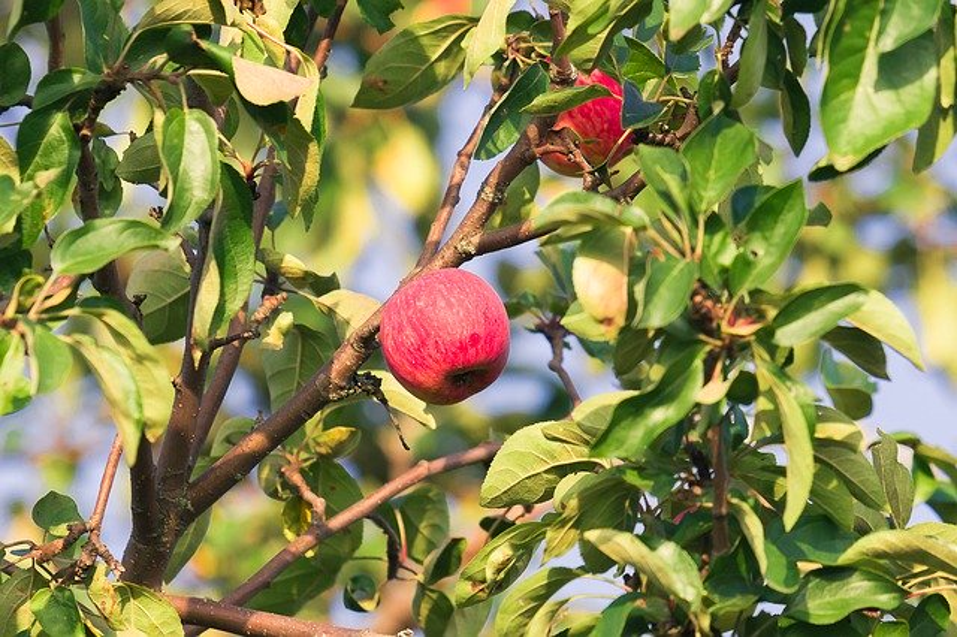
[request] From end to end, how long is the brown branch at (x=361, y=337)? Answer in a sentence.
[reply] The length of the brown branch at (x=361, y=337) is about 33 centimetres.
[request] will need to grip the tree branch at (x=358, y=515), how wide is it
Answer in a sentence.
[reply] The estimated width of the tree branch at (x=358, y=515) is 1 centimetre.
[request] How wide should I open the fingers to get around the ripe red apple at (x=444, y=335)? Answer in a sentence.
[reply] The ripe red apple at (x=444, y=335) is roughly 7 centimetres across.
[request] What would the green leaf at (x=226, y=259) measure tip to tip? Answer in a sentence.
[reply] The longest measurement of the green leaf at (x=226, y=259) is around 8 centimetres.
